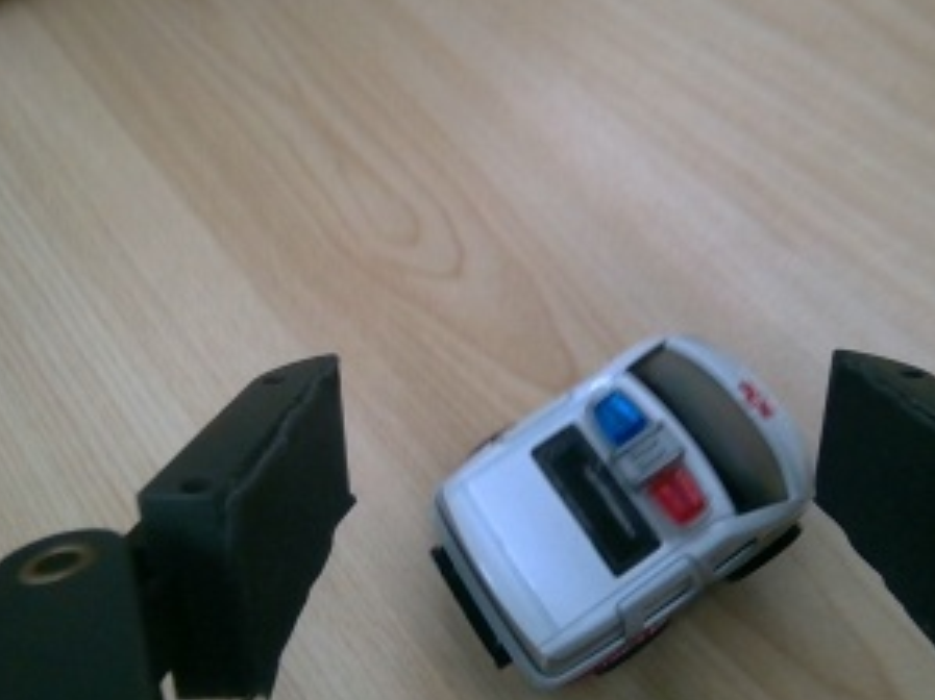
### What's the biggest dimension of the toy car @ (633, 498)? Roughly is fine.
6 centimeters.

### Tell me how wide the toy car @ (633, 498) is. Roughly is fine.
4 centimeters.

### The toy car @ (633, 498) — depth? Roughly is fine.
11 centimeters.

